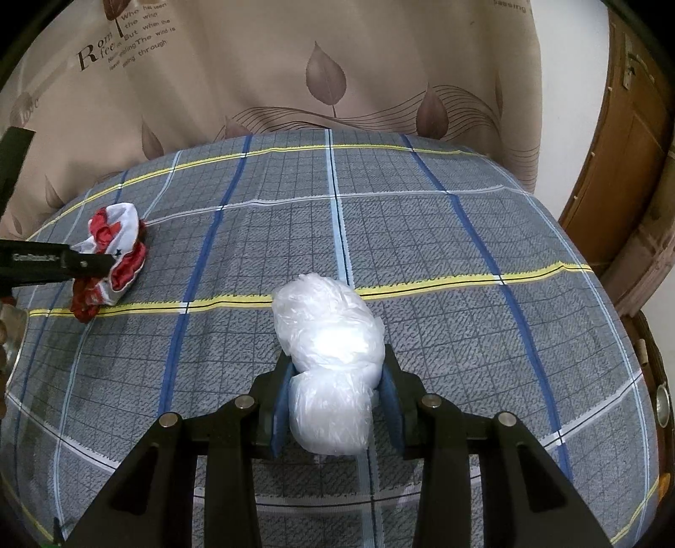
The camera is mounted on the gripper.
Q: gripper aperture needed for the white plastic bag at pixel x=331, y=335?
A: 0.033 metres
